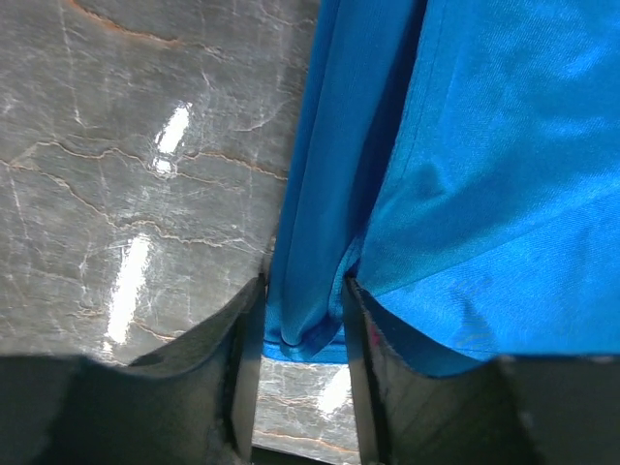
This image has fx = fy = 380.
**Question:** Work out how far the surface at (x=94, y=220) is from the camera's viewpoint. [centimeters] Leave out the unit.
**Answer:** 14.0

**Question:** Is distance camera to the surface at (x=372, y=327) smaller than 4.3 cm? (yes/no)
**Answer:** No

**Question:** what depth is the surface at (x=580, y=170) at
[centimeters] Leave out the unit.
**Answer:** 11.9

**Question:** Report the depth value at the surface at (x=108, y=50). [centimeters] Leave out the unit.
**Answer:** 10.9

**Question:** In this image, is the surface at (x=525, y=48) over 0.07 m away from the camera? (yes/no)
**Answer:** Yes

